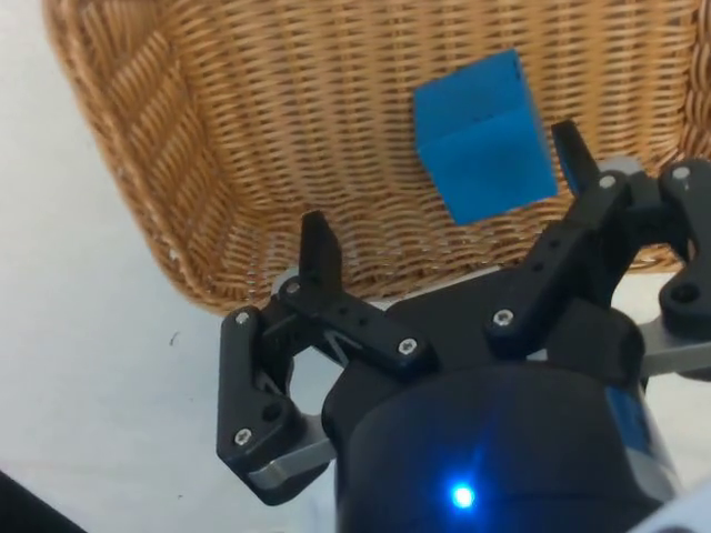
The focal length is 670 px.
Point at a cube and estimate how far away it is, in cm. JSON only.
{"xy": [483, 137], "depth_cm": 28.8}
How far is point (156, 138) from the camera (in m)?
0.312
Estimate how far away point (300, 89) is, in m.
0.329
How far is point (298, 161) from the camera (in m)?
0.357
